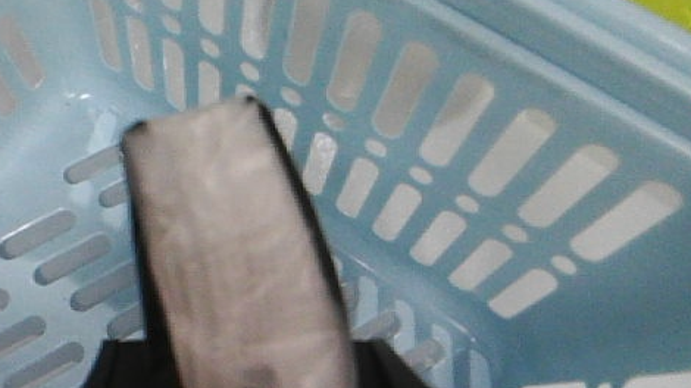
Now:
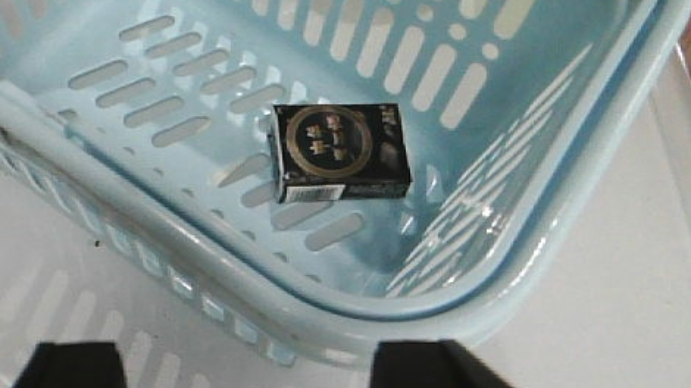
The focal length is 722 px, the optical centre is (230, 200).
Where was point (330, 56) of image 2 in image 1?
[336, 208]
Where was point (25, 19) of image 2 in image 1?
out of view
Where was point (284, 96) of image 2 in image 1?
hidden
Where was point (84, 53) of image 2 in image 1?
[19, 205]
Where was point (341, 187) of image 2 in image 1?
out of view
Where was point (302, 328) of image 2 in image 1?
out of view
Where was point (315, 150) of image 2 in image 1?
hidden
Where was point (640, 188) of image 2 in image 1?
out of view
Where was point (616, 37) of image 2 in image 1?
out of view
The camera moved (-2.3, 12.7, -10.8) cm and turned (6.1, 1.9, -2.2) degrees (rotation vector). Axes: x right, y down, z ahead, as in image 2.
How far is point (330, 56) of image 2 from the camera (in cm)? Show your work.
Same point in image 1: (336, 208)
Lens distortion: small
Corrected for the turn = (336, 208) rotated by (-6.1, -1.9, 2.2) degrees = (310, 289)
Parallax in y = 289 - 56 = 233 px
Pixels from centre = 289 - 200 = 89 px
Depth = (focal length * move down - pixels from centre * move ahead) / parallax = (722 * 12.7 - 89 * (-10.8)) / 233 = (9169.4 - (-961.2)) / 233 = 10130.6 / 233 = 43.5 cm
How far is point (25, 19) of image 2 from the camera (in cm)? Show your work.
Same point in image 1: out of view, so can't triangulate
Depth: about 42.7 cm
